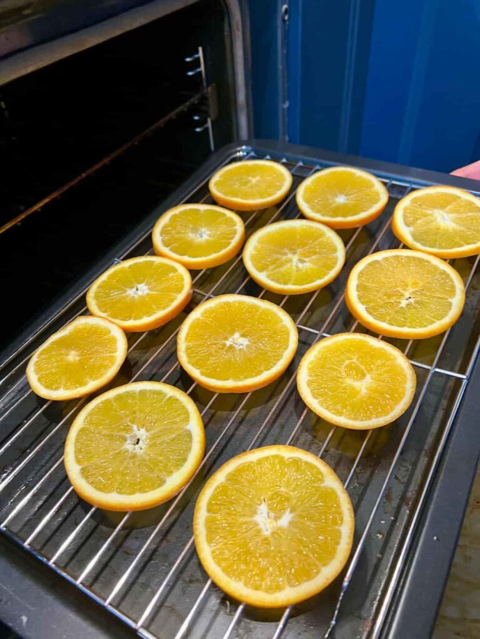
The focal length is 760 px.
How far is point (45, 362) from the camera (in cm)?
41.7
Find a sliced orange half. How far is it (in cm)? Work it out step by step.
Location: (274, 526)
Endpoints: (221, 588), (326, 464)
Size in pixels = sqrt((326 - 221)**2 + (588 - 464)**2) = 162 px
Real size ~ 7.4 cm
Distance from the camera = focal length * real size / size in pixels = 760 * 7.4 / 162 = 34.7 cm
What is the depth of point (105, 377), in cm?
41.0
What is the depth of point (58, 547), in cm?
35.8
